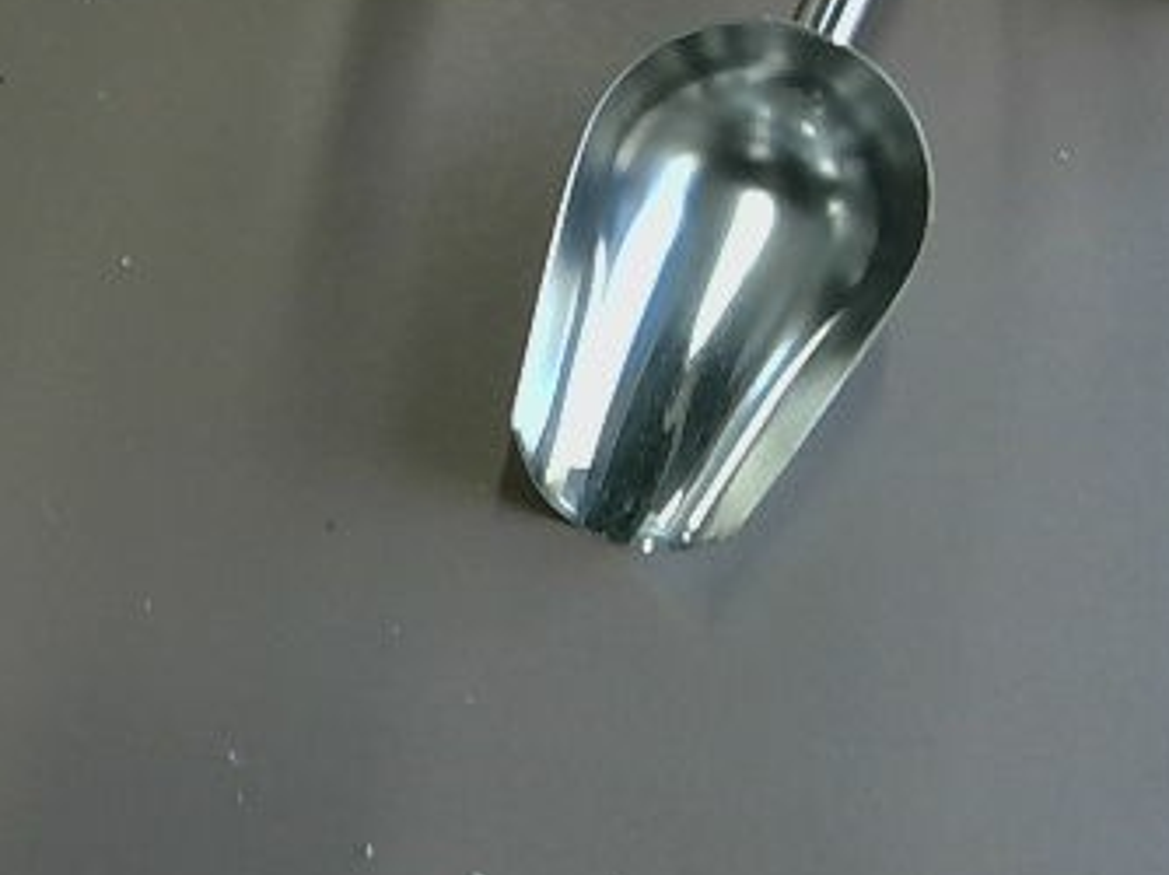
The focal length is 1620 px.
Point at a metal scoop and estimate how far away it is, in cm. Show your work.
Location: (750, 183)
Edges: (625, 73), (925, 223)
Span in pixels = √((925 − 625)² + (223 − 73)²) = 335 px
Actual span ≈ 9.2 cm
Depth = focal length × actual span ÷ span in pixels = 1620 × 9.2 ÷ 335 = 44.5 cm
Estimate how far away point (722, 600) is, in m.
0.442
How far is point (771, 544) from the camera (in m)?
0.448
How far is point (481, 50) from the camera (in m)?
0.496
